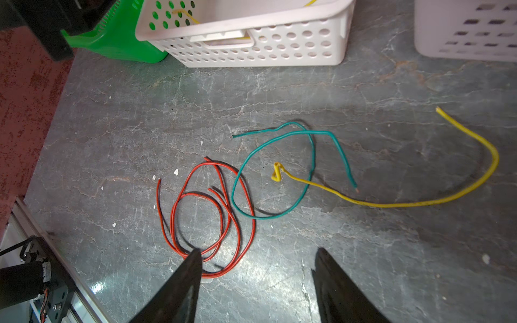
1. distance left right from fingers to the green basket seen at (112, 41)? (Unit: m) Roughly is fine.
Left: 0.20 metres
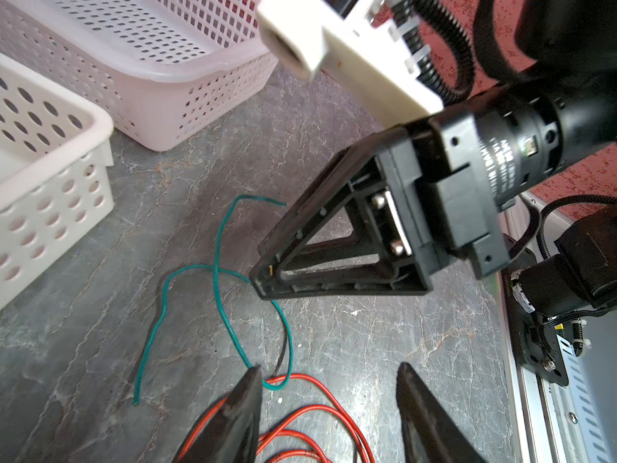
2. distance left right from fingers to the white basket seen at (35, 134)? (Unit: m) Roughly is fine.
Left: 0.20 metres
